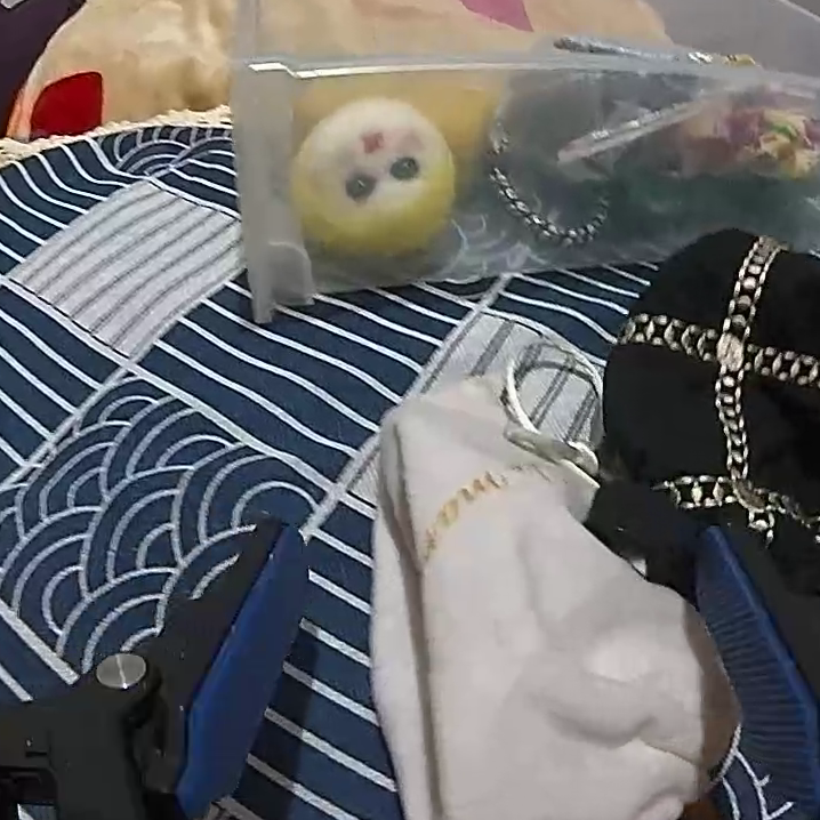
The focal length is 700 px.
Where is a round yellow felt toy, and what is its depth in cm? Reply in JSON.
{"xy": [374, 178], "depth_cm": 17.5}
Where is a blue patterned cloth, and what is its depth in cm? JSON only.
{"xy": [43, 420], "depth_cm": 15.8}
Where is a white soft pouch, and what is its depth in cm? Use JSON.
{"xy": [557, 709], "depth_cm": 9.1}
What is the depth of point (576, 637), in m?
0.101
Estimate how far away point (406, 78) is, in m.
0.156
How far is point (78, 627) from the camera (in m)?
0.122
